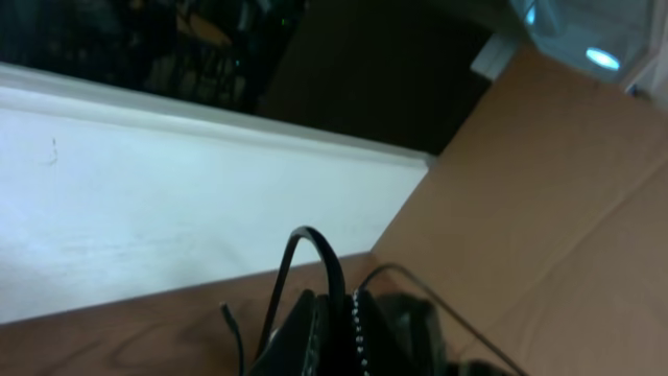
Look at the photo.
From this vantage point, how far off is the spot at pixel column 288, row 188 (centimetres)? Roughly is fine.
69 cm

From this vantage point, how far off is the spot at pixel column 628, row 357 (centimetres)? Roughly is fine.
73 cm

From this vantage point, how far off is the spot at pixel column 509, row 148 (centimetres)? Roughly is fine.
90 cm

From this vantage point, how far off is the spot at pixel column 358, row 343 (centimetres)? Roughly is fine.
7 cm

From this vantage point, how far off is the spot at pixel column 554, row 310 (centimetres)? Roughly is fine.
82 cm

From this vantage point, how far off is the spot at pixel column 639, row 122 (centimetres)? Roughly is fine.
73 cm

